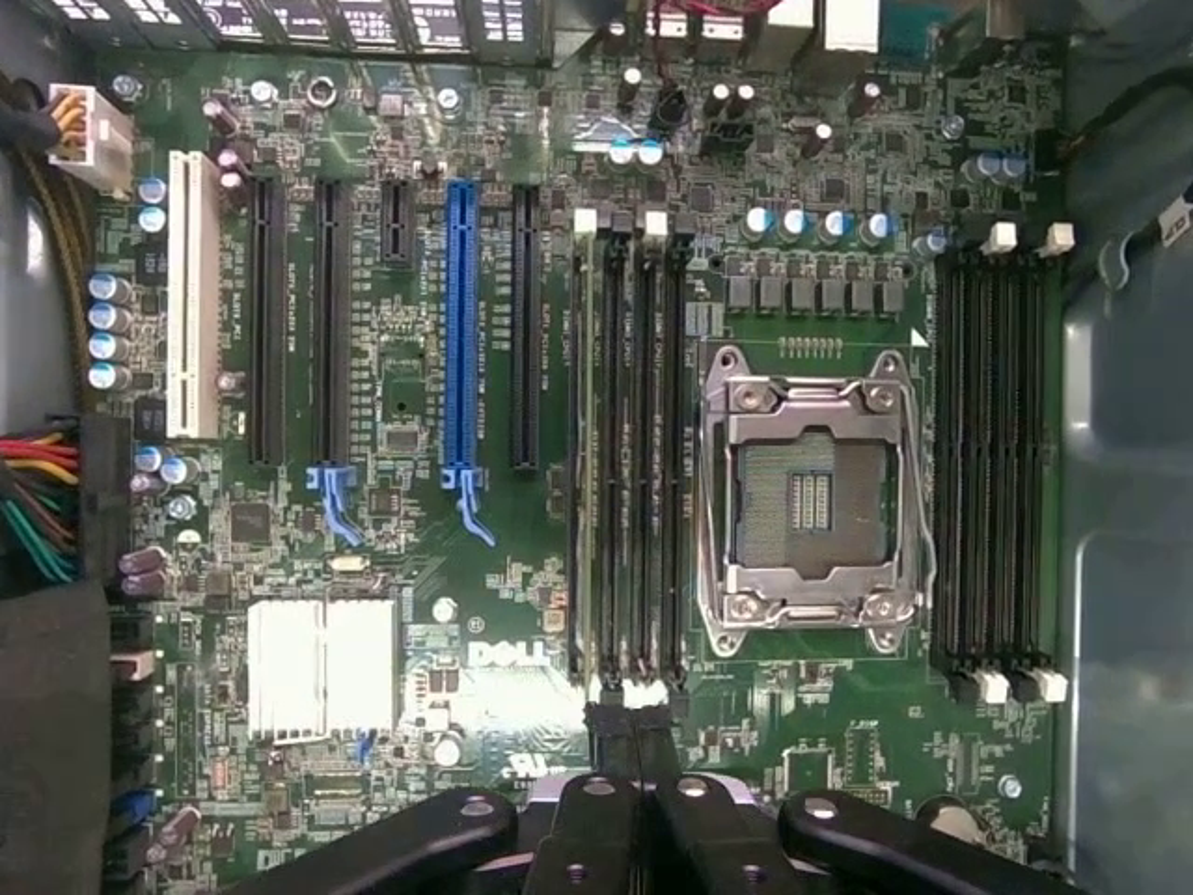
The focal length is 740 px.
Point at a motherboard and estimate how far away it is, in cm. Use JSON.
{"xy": [541, 390], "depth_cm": 24.2}
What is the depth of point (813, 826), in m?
0.090
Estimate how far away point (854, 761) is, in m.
0.252
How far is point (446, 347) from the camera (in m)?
0.235
